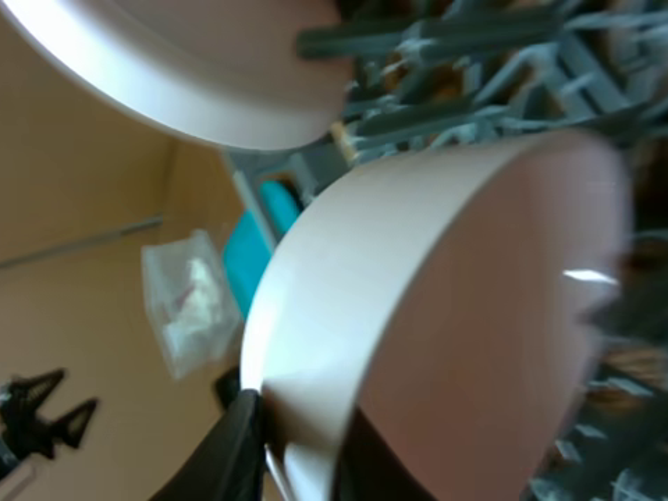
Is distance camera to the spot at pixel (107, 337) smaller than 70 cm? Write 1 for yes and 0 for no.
0
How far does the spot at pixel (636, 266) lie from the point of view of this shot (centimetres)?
19.9
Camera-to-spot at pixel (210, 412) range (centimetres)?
112.5
